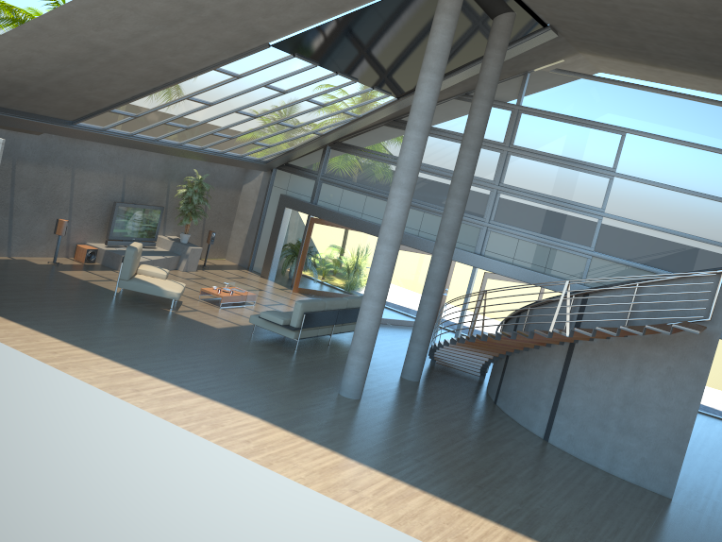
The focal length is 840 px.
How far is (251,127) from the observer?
18741mm

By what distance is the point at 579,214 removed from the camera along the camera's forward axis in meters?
18.1

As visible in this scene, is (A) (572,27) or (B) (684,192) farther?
(B) (684,192)

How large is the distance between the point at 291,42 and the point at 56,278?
6735 millimetres

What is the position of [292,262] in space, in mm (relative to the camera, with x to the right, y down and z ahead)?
(-1900, -254, 23280)

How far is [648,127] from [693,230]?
7.78ft

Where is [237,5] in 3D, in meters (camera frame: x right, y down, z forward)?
(-1.85, -3.99, 12.52)

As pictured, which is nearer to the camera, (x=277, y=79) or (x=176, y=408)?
(x=176, y=408)

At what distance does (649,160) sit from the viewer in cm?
1746

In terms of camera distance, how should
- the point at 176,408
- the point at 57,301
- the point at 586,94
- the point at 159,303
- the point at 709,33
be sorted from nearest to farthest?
1. the point at 176,408
2. the point at 709,33
3. the point at 57,301
4. the point at 159,303
5. the point at 586,94

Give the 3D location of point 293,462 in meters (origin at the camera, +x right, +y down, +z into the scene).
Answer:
(-0.82, 2.33, 10.35)

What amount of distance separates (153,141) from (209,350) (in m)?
6.09

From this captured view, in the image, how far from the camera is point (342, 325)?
17210 millimetres

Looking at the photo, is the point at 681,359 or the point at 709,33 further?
the point at 709,33

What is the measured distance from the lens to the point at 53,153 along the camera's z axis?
17699mm

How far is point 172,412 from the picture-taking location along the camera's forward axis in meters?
11.0

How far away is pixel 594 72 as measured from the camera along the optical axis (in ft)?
64.1

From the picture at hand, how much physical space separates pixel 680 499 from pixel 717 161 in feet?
25.2

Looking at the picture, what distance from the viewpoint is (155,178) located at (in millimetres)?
20473

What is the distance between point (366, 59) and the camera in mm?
15765

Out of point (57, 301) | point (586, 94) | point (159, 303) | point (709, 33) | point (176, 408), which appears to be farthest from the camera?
point (586, 94)

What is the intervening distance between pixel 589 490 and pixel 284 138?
11567 millimetres

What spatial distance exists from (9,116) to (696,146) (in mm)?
13390
